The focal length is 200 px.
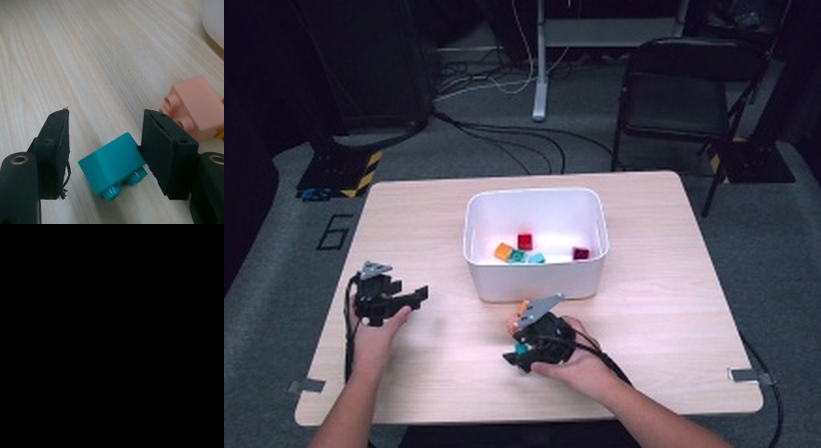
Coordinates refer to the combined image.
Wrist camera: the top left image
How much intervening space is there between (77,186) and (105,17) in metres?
0.16

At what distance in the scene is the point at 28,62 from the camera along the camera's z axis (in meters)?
0.17

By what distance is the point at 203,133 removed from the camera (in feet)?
0.40

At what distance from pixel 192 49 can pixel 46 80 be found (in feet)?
0.41

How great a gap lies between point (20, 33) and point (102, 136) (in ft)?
0.44

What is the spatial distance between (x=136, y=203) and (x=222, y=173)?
71mm

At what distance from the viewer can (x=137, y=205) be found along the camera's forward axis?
12.3 centimetres

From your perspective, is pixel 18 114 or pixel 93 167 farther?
pixel 18 114

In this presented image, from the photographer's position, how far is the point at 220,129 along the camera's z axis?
123 millimetres

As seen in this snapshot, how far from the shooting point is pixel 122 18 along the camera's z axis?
195 millimetres

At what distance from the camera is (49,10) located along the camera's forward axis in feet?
0.67

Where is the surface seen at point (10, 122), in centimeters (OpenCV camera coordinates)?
(-7.8, 0.8, 14.8)

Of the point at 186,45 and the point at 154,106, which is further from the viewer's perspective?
the point at 186,45

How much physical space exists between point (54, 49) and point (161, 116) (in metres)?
0.13

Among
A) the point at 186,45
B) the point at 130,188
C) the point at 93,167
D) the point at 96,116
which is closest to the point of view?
the point at 93,167

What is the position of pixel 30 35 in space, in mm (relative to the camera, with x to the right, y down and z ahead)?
(-79, -75, 189)

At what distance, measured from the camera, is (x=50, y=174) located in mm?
71

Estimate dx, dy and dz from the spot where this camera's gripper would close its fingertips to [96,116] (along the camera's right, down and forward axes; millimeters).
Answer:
(-7, -3, 37)

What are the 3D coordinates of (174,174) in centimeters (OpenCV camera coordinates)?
(2.2, 2.2, 7.4)

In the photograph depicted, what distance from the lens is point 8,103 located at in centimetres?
15.5

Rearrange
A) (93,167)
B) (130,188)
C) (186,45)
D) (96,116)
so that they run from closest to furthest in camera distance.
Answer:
1. (93,167)
2. (130,188)
3. (96,116)
4. (186,45)

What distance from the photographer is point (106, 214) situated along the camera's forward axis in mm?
121

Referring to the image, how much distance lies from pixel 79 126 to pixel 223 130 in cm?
9.2

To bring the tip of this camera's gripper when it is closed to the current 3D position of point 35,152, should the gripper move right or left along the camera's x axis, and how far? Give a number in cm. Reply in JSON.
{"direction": "left", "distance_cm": 2.2}

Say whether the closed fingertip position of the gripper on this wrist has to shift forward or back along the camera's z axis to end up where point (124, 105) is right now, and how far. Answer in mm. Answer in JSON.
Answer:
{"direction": "forward", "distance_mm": 41}

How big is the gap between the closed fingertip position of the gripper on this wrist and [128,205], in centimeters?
5.3

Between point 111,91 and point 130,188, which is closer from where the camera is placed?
point 130,188
